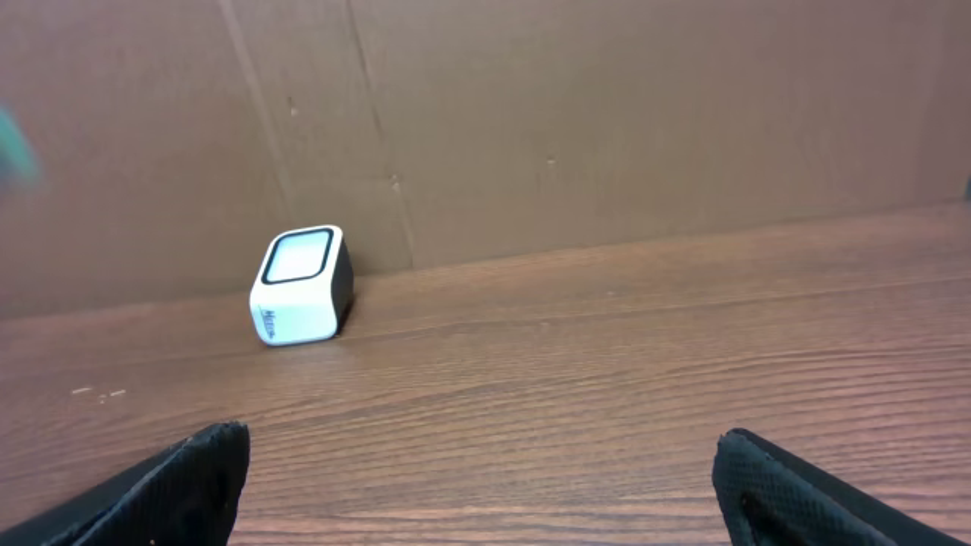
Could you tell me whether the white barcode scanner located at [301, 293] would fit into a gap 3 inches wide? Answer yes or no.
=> no
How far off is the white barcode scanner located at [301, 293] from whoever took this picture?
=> 50.5 centimeters
